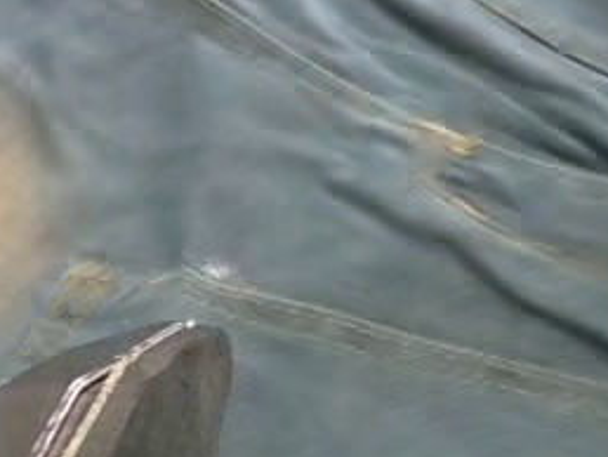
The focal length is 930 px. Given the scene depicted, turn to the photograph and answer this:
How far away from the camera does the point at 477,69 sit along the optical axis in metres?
0.34

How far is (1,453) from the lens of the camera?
72 millimetres

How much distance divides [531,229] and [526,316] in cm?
3.7

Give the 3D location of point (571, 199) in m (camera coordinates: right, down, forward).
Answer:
(0.085, -0.010, 0.291)

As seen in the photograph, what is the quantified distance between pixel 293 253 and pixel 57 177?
73 millimetres

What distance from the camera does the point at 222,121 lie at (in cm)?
30.4

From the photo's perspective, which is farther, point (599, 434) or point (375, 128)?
point (375, 128)

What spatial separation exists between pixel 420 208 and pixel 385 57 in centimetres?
7.5

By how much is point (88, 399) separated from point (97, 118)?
23.5 centimetres

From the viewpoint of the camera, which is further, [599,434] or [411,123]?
[411,123]

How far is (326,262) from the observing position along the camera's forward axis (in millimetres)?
268

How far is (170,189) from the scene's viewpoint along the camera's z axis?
11.27 inches

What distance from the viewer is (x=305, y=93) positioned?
316 mm

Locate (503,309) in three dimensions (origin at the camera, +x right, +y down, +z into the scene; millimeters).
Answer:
(56, 23, 257)

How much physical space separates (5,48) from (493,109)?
0.518ft

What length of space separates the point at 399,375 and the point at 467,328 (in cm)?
2.5

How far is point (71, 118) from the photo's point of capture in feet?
1.00

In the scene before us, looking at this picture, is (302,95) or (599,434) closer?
(599,434)

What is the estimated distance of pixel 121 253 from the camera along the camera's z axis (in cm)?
27.1

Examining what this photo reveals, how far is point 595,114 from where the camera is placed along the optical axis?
31.9cm

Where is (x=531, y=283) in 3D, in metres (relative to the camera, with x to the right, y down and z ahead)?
(0.065, 0.016, 0.263)
